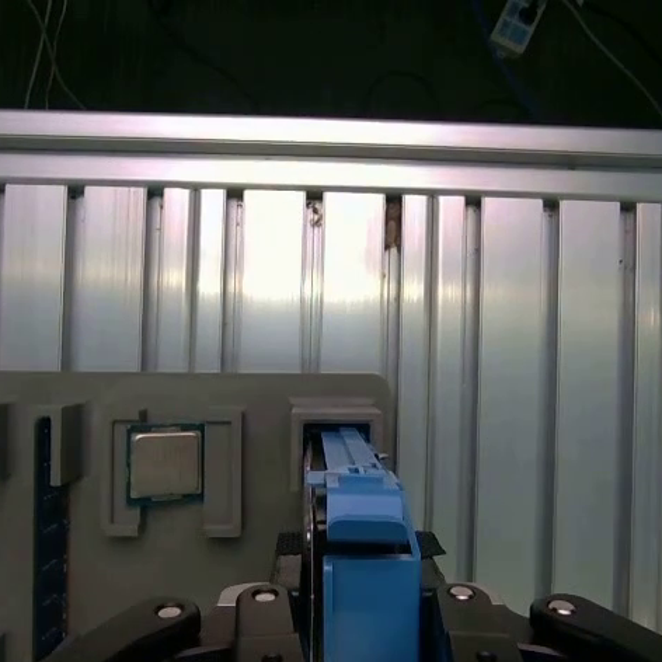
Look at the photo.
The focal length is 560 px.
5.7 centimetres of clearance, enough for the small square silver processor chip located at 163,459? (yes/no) Yes
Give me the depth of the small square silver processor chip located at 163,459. Approx. 10.2 inches
